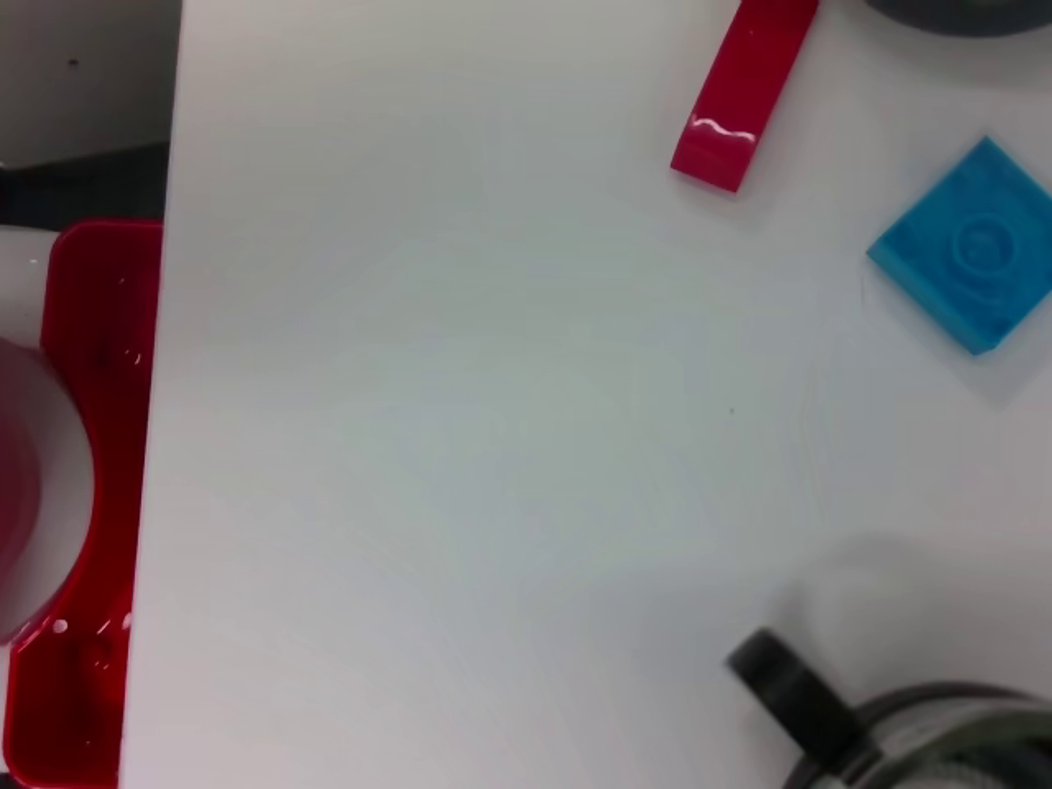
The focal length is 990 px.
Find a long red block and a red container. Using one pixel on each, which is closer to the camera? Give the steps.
Long red block: pixel (743, 97), depth: about 21.1 cm
Red container: pixel (124, 477), depth: about 68.5 cm
Comparison: 21.1 < 68.5
Answer: long red block
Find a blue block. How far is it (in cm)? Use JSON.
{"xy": [973, 245], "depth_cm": 20.7}
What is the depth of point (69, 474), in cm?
65.5
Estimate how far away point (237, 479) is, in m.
0.22
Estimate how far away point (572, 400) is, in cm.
21.5
